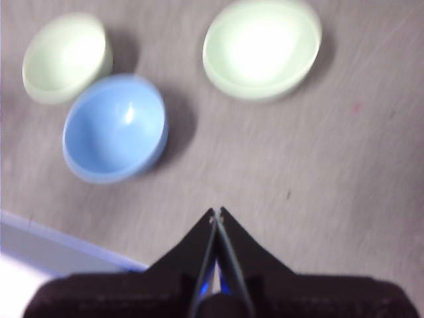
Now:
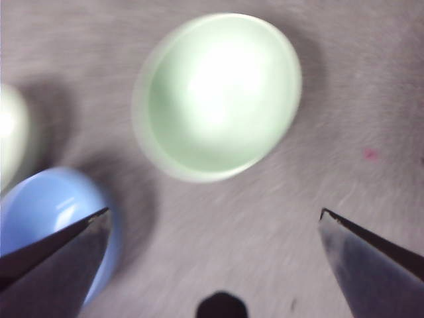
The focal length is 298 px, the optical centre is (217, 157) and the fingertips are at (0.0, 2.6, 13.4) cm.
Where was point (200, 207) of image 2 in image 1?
[231, 126]
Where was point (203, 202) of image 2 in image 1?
[234, 123]
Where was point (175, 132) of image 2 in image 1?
[222, 67]
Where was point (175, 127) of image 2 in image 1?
[222, 65]
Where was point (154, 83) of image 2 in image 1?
[212, 37]
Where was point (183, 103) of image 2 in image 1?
[229, 54]
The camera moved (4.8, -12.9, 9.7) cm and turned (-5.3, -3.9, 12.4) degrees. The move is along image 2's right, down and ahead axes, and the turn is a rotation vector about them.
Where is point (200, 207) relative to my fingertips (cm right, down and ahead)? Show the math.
In image 1: (231, 126)
Lens distortion: small
Corrected for the turn = (231, 126) rotated by (5.3, 3.9, -12.4) degrees = (241, 93)
Shift in y = 93 − 207 = -114 px
Pixels from centre = 93 − 157 = -64 px
Depth = (focal length × move down − pixels from centre × move ahead) / shift = (298 × (-12.9) − (-64) × 9.7) / (-114) = (-3844.2 − (-620.8)) / (-114) = -3223.4 / (-114) = 28.3 cm
Right of the camera = (x − centre x) × depth / focal length = (200 − 217) × 28.3 / 298 = -1.6 cm
Down from the camera = (y − centre y) × depth / focal length = (207 − 157) × 28.3 / 298 = 4.7 cm
From the fingertips = (right, down, depth) − fingertips = (-1.6, 4.7, 28.3) − (0.0, 2.6, 13.4) = (-1.6, 2.1, 14.9) cm
Would the fingertips close on that exact spot? no
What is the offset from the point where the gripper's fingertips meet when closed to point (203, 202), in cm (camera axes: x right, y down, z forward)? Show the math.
In image 1: (234, 123)
Lens distortion: small
Corrected for the turn = (234, 123) rotated by (5.3, 3.9, -12.4) degrees = (244, 89)
Shift in y = 89 − 202 = -113 px
Pixels from centre = 89 − 157 = -68 px
Depth = (focal length × move down − pixels from centre × move ahead) / shift = (298 × (-12.9) − (-68) × 9.7) / (-113) = (-3844.2 − (-659.6)) / (-113) = -3184.6 / (-113) = 28.2 cm
Right of the camera = (x − centre x) × depth / focal length = (203 − 217) × 28.2 / 298 = -1.3 cm
Down from the camera = (y − centre y) × depth / focal length = (202 − 157) × 28.2 / 298 = 4.3 cm
From the fingertips = (right, down, depth) − fingertips = (-1.3, 4.3, 28.2) − (0.0, 2.6, 13.4) = (-1.3, 1.7, 14.8) cm
Would the fingertips close on that exact spot? no
